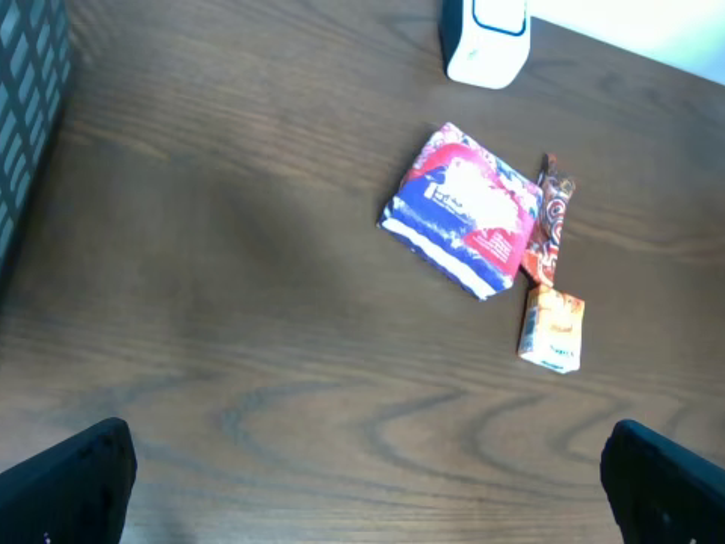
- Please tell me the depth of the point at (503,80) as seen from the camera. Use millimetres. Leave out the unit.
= 568
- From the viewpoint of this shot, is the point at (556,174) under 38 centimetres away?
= Nope
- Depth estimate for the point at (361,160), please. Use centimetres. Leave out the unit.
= 49.5
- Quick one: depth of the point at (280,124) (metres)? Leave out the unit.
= 0.475
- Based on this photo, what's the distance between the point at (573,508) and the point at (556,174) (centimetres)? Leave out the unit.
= 36.5
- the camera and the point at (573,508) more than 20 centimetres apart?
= Yep
